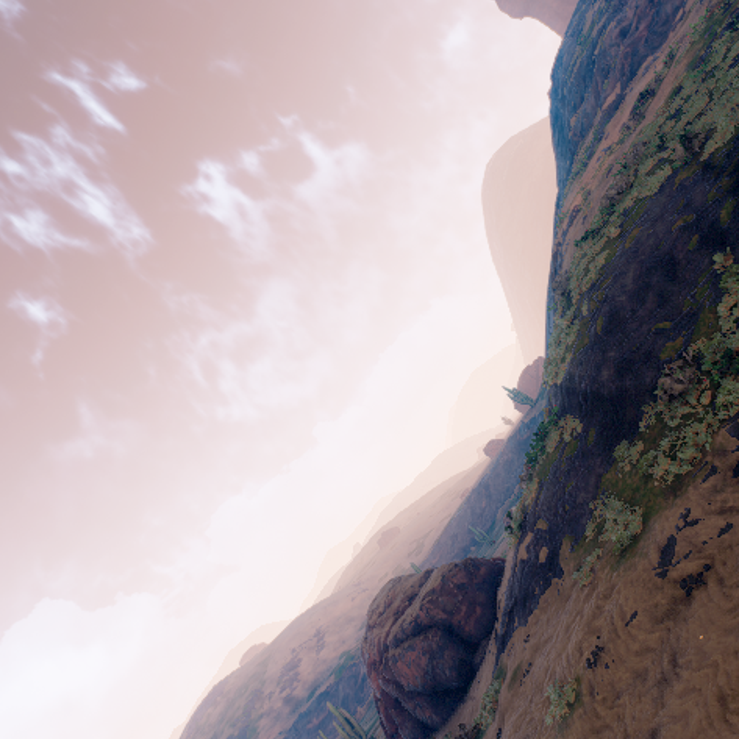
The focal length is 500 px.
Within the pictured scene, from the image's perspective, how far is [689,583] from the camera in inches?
346

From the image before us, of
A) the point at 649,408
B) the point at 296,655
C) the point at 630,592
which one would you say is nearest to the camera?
the point at 630,592

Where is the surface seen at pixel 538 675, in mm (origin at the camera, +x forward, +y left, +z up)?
(12323, -3964, -7103)

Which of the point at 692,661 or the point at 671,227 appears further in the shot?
the point at 671,227

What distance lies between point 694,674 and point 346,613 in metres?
78.9

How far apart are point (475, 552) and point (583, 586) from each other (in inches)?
2062

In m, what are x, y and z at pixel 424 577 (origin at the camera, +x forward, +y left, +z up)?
(24.39, -2.60, -9.66)

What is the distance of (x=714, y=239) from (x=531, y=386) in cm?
6548

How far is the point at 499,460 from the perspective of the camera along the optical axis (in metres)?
64.9

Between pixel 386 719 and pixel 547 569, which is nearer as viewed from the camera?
pixel 547 569

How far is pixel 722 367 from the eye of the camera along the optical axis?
34.0 ft

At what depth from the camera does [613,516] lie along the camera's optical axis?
12.1 metres

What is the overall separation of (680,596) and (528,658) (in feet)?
20.0

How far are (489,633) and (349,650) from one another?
53.8 metres

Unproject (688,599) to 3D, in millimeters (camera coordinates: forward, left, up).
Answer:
(8671, -5306, -3768)

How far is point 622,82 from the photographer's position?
32.5 meters

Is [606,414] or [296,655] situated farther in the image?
[296,655]

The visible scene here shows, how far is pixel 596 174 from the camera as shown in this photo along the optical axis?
27.7 m

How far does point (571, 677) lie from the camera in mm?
10500

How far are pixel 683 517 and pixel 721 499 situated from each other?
2.45ft

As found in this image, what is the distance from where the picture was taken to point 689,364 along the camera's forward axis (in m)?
11.3

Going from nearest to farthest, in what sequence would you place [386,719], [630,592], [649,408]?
[630,592] → [649,408] → [386,719]

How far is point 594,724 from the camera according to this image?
9026 millimetres
